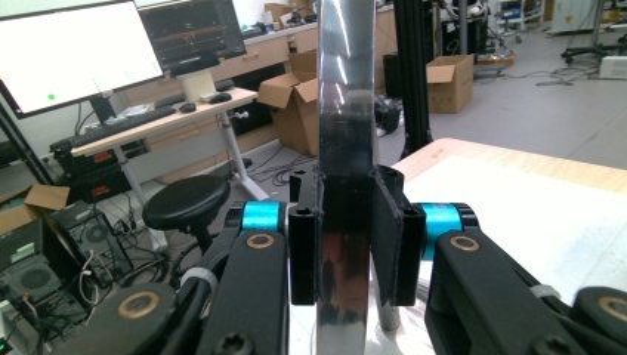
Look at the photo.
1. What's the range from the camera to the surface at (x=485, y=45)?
~11.5 ft
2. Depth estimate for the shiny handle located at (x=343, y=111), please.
~0.3 ft
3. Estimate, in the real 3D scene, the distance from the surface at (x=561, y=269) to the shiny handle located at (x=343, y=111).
~1.1 ft
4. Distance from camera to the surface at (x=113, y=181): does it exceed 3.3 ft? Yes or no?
yes
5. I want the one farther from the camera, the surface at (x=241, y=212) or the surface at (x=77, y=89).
the surface at (x=77, y=89)
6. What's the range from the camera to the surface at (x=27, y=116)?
~4.3 ft
